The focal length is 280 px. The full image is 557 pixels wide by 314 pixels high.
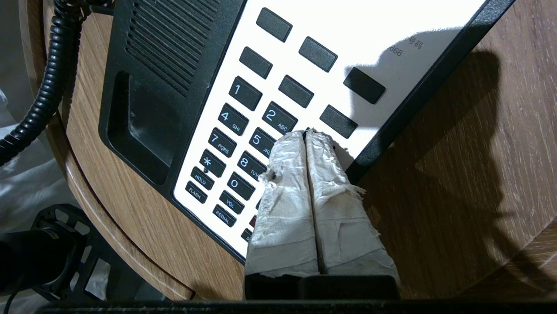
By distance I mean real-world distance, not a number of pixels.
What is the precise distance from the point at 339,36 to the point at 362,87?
20 mm

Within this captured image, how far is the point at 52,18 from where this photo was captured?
7.93 inches

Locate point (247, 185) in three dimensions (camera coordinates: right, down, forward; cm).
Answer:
(-1.7, 1.4, 14.3)

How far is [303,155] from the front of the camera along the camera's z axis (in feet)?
0.353

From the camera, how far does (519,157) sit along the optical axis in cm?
12.8

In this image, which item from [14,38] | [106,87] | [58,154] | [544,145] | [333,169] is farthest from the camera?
[14,38]

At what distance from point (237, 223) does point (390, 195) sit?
0.282 ft

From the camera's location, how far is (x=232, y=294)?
8.60 inches

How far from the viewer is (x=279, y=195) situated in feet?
0.293

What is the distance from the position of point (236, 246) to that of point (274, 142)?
0.080 m

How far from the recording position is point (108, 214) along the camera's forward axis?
256 mm

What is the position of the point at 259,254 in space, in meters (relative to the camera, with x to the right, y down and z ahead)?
(-0.006, 0.025, 0.073)

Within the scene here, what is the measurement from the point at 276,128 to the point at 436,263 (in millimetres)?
117

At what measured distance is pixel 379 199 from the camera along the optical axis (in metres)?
0.157

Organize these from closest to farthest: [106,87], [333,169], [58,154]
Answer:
[333,169] < [106,87] < [58,154]

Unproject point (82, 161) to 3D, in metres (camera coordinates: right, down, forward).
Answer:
(-0.179, 0.003, 0.251)

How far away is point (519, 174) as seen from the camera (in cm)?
13.0

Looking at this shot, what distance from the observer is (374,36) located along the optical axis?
0.095m

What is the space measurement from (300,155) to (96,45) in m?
0.195

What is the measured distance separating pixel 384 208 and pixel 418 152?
3.6 centimetres

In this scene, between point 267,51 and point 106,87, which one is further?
point 106,87

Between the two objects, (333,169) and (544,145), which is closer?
(333,169)
